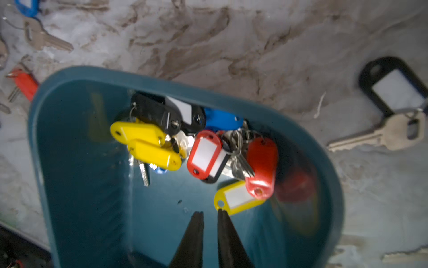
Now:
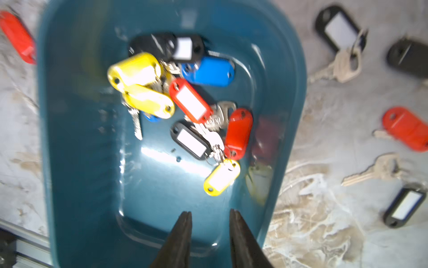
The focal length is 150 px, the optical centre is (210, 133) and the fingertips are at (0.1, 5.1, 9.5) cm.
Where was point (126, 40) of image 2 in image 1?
[130, 92]
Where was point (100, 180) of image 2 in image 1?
[109, 227]
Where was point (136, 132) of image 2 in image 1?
[143, 181]
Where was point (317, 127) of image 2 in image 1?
[353, 198]
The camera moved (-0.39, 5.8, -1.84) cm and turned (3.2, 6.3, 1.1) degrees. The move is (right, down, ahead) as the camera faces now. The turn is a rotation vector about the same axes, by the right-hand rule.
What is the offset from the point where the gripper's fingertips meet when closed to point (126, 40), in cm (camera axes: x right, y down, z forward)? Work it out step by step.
Same point in image 1: (130, 92)
Lens distortion: small
Without the rotation = (130, 92) rotated by (-3.2, -6.3, -1.1) degrees = (108, 100)
Parallax in y = 100 - 40 = 60 px
Pixels from centre = 100 - 133 = -33 px
Depth = (focal length * move down - pixels from centre * move ahead) / parallax = (150 * 5.8 - (-33) * (-1.84)) / 60 = (870 - 60.72) / 60 = 809.28 / 60 = 13.5 cm
Right of the camera: about -7.6 cm
Down from the camera: about -7.8 cm
Offset = (right, down, depth) - fingertips = (-7.6, -7.8, 13.5) - (0.1, 5.1, 9.5) = (-7.7, -12.9, 4.0) cm
Between the fingers? no
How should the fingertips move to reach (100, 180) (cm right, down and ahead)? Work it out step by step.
Same point in image 1: (109, 227)
Lens distortion: small
Without the rotation = (109, 227) rotated by (-3.2, -6.3, -1.1) degrees = (80, 251)
Parallax in y = 251 - 180 = 71 px
Pixels from centre = 251 - 133 = 118 px
Depth = (focal length * move down - pixels from centre * move ahead) / parallax = (150 * 5.8 - 118 * (-1.84)) / 71 = (870 - (-217.12)) / 71 = 1087.12 / 71 = 15.3 cm
Right of the camera: about -11.2 cm
Down from the camera: about 4.5 cm
Offset = (right, down, depth) - fingertips = (-11.2, 4.5, 15.3) - (0.1, 5.1, 9.5) = (-11.3, -0.6, 5.8) cm
Between the fingers? no
